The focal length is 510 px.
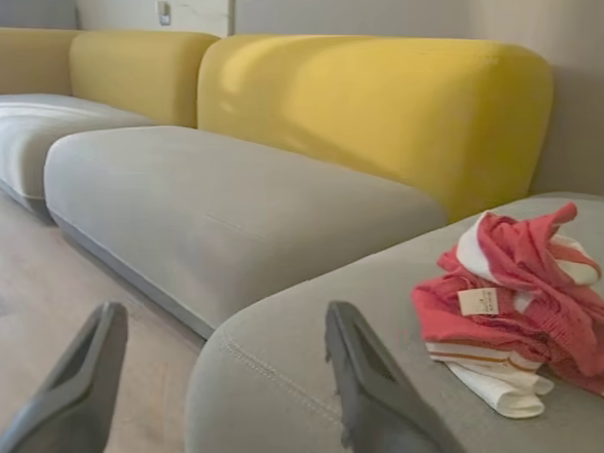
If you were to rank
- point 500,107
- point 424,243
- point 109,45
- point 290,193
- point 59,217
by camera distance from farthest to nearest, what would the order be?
point 109,45 → point 59,217 → point 500,107 → point 290,193 → point 424,243

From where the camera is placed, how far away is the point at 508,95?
1177 mm

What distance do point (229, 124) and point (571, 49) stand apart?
100.3 centimetres

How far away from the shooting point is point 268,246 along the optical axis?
2.880 ft

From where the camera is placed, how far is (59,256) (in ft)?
4.82

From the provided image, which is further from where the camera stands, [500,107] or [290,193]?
[500,107]

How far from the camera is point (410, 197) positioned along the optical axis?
3.783ft

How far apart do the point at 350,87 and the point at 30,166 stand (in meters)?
1.09

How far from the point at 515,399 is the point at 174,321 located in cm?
89.0

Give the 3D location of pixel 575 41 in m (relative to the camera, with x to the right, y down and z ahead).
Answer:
(0.635, -0.432, 1.273)

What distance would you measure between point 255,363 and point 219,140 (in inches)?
41.72

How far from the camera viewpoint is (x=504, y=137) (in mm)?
1207

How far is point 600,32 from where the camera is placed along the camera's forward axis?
123.9cm

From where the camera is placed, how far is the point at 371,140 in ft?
4.41

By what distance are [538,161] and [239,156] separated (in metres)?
0.75

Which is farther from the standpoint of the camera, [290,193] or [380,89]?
[380,89]

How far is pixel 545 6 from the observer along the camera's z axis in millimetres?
1310

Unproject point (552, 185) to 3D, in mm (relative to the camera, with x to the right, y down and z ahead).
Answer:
(619, -101, 1343)

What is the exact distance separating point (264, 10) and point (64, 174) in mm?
1034

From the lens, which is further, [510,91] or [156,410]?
[510,91]

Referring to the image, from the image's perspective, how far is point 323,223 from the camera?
93.0 cm

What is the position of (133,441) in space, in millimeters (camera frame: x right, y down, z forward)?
(-287, 366, 808)

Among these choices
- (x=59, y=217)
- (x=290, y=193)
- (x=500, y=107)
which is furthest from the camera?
(x=59, y=217)
